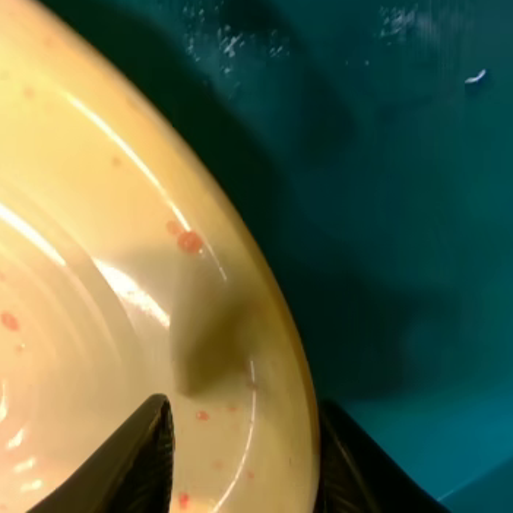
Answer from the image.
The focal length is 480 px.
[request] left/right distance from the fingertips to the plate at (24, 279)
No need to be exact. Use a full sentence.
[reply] The left/right displacement of the plate at (24, 279) relative to the tool tip is 4 centimeters to the left.
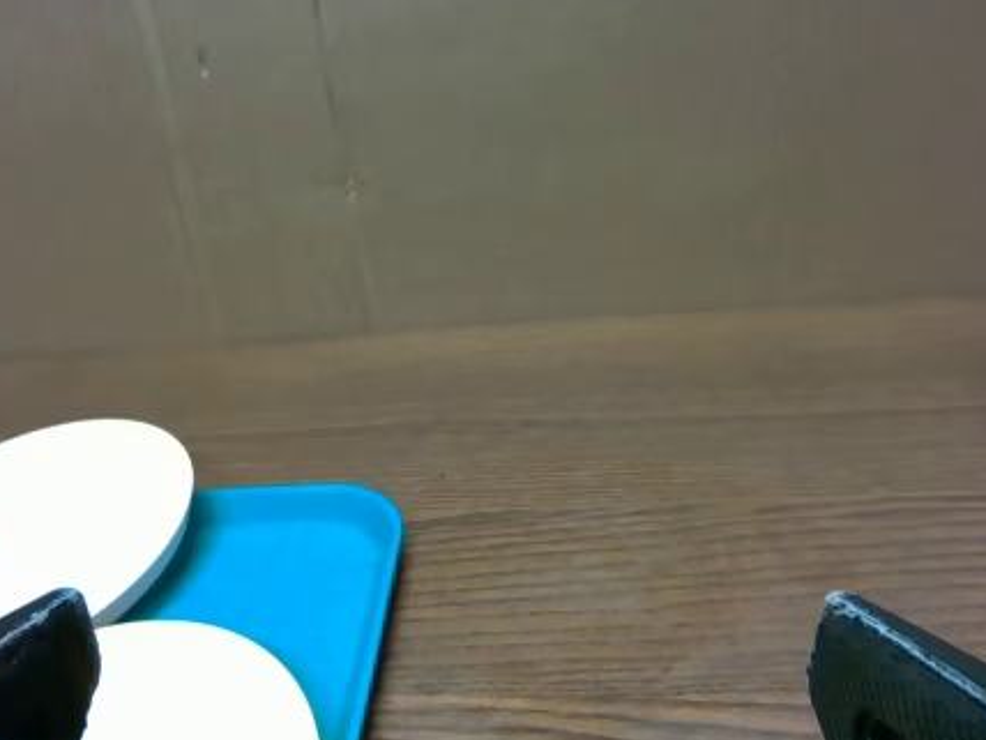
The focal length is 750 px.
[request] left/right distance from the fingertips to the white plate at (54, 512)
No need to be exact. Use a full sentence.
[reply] The left/right displacement of the white plate at (54, 512) relative to the tool tip is 23 centimeters to the left.
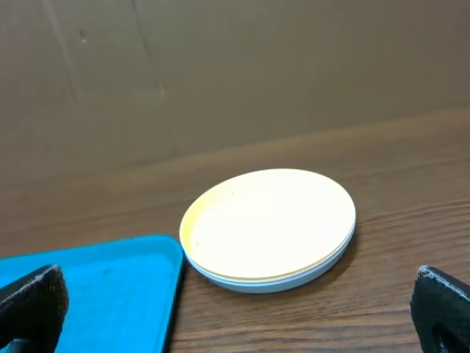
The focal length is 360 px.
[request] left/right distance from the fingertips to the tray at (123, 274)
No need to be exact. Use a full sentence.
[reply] The left/right displacement of the tray at (123, 274) relative to the tool tip is 12 centimeters to the left.
